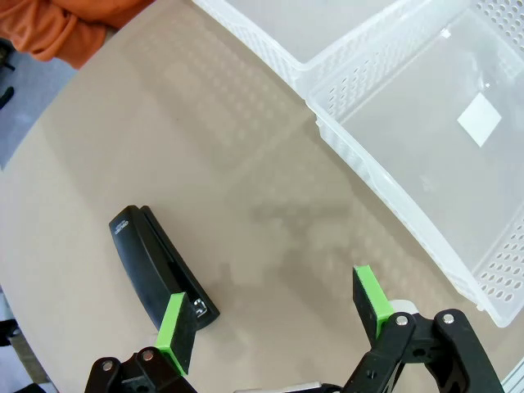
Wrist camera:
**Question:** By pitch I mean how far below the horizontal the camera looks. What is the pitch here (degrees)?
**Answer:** approx. 79°

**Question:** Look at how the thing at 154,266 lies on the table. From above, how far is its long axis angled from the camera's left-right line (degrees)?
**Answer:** approx. 54°

